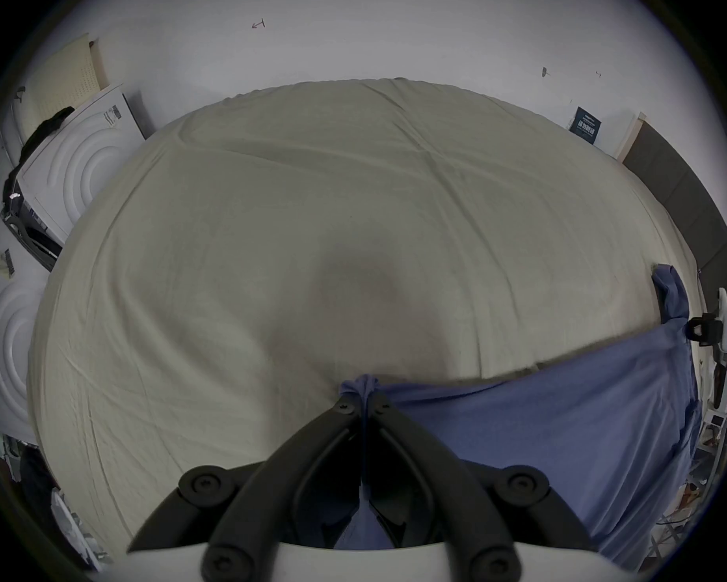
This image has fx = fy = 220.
Q1. is the spot at (498,264) closer than 300mm to the camera
A1. yes

Q2. is the spot at (212,448) closer than 200mm to the camera
A2. yes

Q3. is the spot at (202,160) closer than 100mm to the camera
A3. no

Q4. is the spot at (417,111) closer than 500mm to the camera
A4. yes

